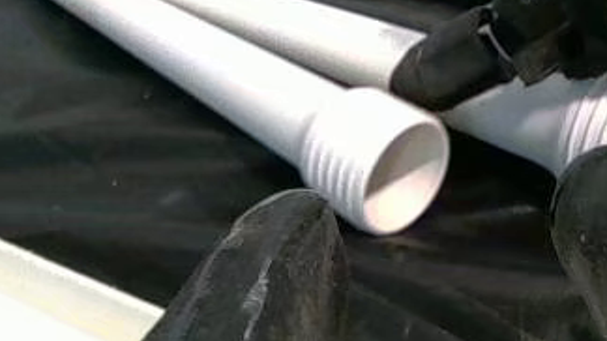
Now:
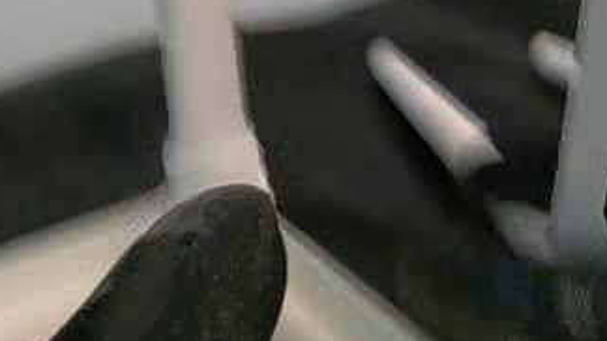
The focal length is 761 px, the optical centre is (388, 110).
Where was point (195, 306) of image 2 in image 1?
on the gripper
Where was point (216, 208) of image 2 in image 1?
on the gripper
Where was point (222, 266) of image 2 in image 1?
on the gripper
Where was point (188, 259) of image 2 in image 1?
on the gripper
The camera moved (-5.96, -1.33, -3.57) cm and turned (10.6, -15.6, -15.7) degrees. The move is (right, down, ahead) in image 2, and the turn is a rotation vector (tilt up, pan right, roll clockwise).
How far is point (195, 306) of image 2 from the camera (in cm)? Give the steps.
Match in image 1: it moves with the camera, so can't triangulate
Estimated depth ~ 7.3 cm
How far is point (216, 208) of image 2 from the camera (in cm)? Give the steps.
Match in image 1: it moves with the camera, so can't triangulate
Estimated depth ~ 8.9 cm
